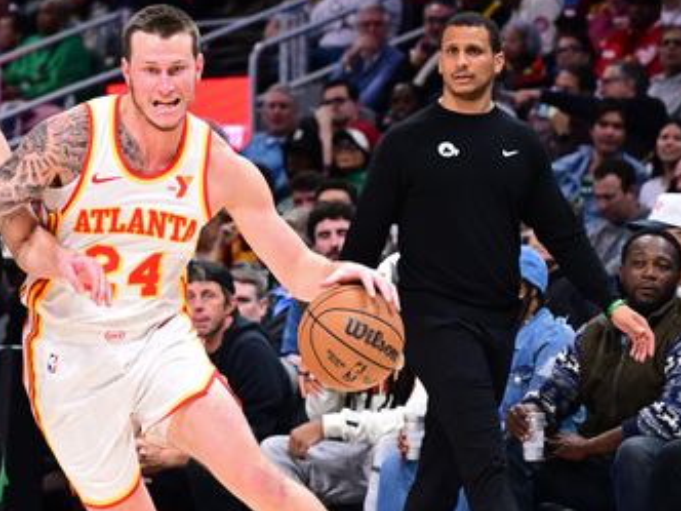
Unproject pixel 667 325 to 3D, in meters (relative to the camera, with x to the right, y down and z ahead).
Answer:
(1.28, 0.28, 9.01)

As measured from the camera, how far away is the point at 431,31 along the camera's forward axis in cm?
1368

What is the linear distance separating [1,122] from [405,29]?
3.00 meters

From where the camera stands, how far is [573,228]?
27.0 feet

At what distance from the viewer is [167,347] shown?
6587 mm

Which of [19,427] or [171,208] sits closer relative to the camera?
[171,208]

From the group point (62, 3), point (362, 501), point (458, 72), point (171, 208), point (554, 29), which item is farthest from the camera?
point (62, 3)

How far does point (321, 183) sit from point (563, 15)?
107 inches

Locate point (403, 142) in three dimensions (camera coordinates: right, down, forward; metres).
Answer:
(0.22, -0.41, 8.17)

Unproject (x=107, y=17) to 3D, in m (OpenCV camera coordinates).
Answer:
(-1.65, -1.69, 15.96)

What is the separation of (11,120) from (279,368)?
686 centimetres

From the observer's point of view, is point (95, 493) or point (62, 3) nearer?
point (95, 493)

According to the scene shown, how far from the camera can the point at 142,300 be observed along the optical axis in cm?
660

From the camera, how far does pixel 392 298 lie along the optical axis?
664cm

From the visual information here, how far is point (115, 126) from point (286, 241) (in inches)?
23.8

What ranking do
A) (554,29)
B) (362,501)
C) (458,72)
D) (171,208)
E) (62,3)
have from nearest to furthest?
(171,208), (458,72), (362,501), (554,29), (62,3)

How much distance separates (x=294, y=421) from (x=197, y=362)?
3437 mm

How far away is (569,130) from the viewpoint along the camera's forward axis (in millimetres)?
12366

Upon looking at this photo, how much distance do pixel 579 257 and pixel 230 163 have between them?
1961 millimetres

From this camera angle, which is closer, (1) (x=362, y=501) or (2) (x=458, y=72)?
(2) (x=458, y=72)

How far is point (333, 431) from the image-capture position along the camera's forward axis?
30.8 ft

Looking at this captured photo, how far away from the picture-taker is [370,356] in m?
6.78

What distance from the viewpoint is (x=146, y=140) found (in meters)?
6.52
